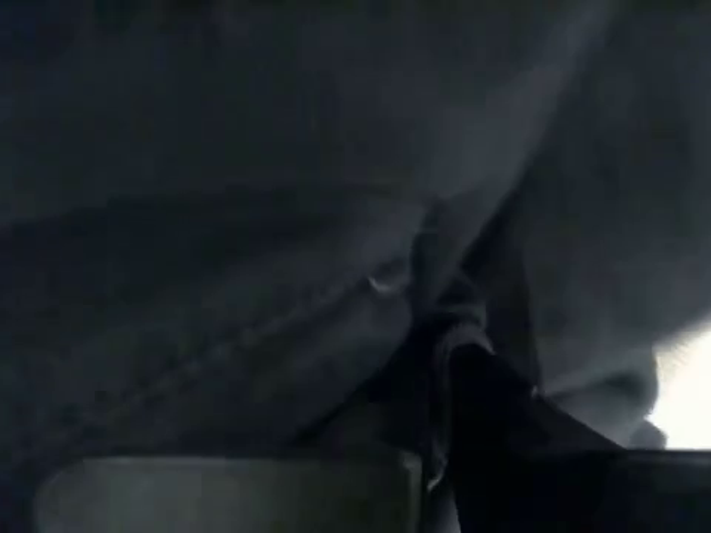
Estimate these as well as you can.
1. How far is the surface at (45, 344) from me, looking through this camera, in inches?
~5.1 in
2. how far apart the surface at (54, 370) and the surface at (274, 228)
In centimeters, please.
~6.7 cm
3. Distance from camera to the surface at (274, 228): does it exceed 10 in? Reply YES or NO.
NO
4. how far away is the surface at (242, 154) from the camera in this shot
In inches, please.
~5.0 in
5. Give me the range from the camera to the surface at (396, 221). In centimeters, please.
~13.3 cm
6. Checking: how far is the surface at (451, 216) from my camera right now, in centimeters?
~13.8 cm
